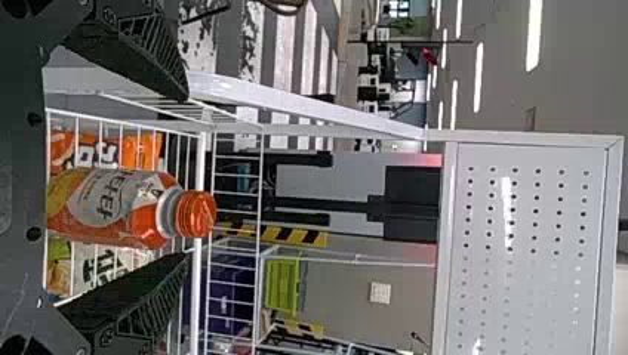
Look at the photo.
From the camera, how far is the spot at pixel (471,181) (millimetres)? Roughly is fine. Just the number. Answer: 403
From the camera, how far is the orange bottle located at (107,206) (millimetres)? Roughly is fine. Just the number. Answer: 240
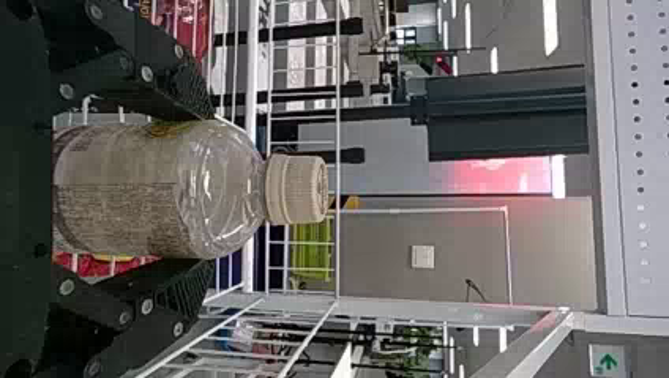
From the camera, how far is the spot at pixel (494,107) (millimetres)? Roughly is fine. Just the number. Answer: 1235
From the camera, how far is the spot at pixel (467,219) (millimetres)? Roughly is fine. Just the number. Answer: 1874
